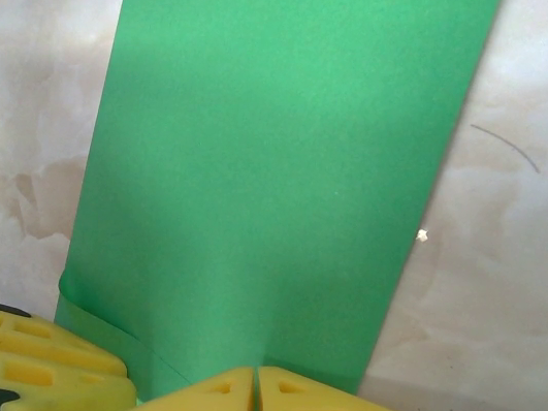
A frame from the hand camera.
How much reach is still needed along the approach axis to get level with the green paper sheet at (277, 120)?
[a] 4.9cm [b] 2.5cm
b
